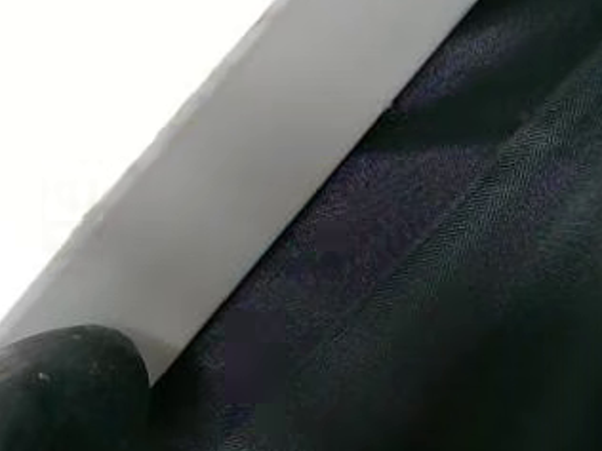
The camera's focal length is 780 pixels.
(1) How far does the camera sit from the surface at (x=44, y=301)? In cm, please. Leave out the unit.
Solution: 8.4
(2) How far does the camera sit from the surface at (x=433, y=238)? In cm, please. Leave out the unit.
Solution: 10.4
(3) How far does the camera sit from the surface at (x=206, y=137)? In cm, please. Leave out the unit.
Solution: 8.8
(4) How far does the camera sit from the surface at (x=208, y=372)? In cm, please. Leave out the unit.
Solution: 10.7
